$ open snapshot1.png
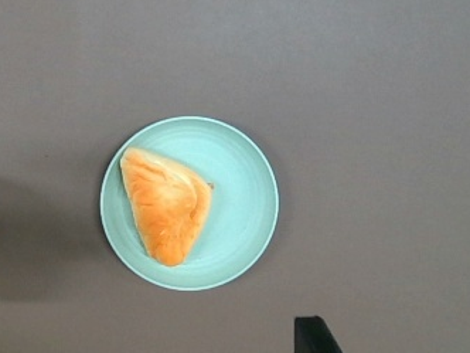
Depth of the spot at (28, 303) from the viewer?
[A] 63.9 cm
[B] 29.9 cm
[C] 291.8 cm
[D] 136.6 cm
[A] 63.9 cm

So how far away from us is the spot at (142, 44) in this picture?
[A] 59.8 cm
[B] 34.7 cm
[A] 59.8 cm

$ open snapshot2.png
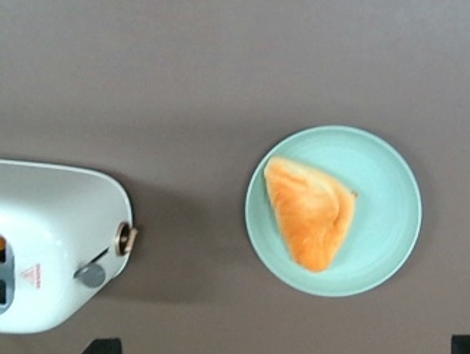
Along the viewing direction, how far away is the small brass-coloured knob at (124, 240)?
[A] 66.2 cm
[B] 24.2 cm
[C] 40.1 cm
[A] 66.2 cm

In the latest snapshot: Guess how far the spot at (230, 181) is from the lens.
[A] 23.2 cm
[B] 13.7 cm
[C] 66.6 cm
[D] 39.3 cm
[C] 66.6 cm

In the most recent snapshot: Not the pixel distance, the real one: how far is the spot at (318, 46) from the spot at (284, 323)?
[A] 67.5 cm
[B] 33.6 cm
[B] 33.6 cm

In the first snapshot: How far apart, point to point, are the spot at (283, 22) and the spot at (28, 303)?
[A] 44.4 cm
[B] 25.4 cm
[A] 44.4 cm

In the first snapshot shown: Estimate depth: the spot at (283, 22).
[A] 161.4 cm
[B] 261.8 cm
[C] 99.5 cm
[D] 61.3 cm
[D] 61.3 cm

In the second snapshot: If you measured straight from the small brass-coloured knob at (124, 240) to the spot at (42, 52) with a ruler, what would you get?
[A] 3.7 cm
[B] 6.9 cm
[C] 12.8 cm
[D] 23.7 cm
[D] 23.7 cm

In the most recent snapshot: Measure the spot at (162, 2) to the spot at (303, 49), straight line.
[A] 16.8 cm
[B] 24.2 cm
[A] 16.8 cm

